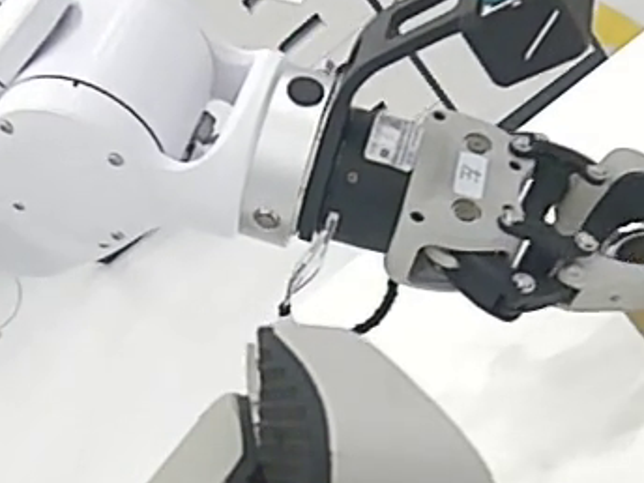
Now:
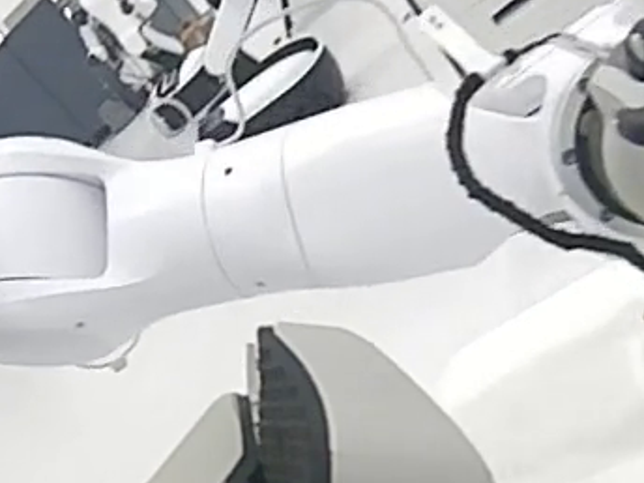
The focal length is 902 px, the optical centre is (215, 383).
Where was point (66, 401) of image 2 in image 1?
out of view
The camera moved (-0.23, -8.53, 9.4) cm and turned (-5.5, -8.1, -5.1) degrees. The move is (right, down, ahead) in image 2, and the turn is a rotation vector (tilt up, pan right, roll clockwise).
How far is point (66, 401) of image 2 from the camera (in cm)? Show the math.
Same point in image 1: out of view, so can't triangulate
Depth by eye ≈ 385.3 cm
